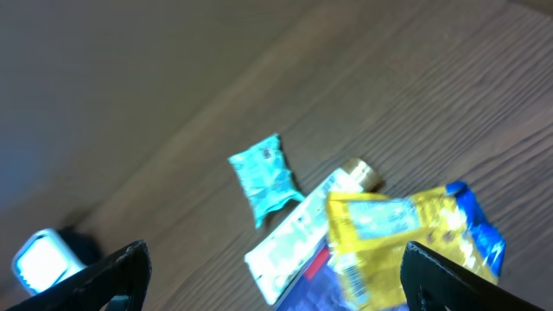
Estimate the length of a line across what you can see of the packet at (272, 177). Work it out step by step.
Physical size ≈ 7.7 cm
Edges: (243, 190), (290, 170)
Size in the image = √((290 - 243)² + (190 - 170)²) = 51 px
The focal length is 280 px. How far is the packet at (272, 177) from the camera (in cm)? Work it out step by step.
Depth = focal length · physical size / size in the image = 280 · 7.7 / 51 = 42.3 cm
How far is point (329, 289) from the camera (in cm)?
29.7
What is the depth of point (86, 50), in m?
0.378
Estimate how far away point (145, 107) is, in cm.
48.8
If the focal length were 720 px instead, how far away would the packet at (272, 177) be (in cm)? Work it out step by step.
Depth = focal length · physical size / size in the image = 720 · 7.7 / 51 = 108.7 cm
